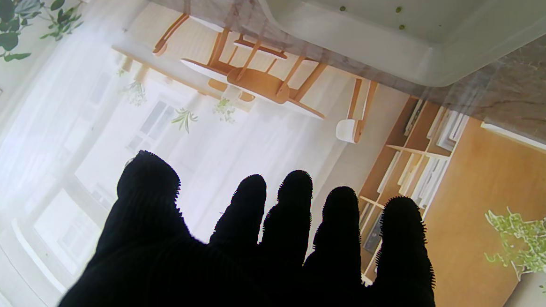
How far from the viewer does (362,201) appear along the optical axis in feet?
1.54

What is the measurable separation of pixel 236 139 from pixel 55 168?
0.54m

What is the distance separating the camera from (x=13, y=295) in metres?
0.62

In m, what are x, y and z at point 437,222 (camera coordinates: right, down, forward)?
(0.280, 0.117, 0.434)

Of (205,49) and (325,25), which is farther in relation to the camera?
(205,49)

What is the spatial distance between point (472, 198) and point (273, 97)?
42.1cm

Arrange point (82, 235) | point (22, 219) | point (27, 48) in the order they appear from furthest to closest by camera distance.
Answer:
1. point (27, 48)
2. point (22, 219)
3. point (82, 235)

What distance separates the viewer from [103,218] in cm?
61.3

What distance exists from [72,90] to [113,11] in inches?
10.26

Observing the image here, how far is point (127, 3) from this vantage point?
0.74 meters

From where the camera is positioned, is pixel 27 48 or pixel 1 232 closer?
pixel 1 232

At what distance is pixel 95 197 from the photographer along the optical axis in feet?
2.10

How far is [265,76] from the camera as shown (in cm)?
60.1

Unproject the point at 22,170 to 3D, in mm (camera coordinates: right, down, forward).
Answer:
(-719, 50, 724)

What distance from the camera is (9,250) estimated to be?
2.168ft

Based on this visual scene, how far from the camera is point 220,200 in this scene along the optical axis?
1.774ft

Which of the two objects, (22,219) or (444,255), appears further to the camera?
(22,219)

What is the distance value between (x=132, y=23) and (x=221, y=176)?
53.6 centimetres

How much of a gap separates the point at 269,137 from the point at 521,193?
0.45 m

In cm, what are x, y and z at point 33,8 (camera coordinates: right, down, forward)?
(-76.6, -46.3, 79.8)

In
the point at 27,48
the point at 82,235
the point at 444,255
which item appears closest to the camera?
the point at 444,255

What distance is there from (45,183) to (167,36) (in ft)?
1.72

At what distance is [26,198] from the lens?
27.48 inches
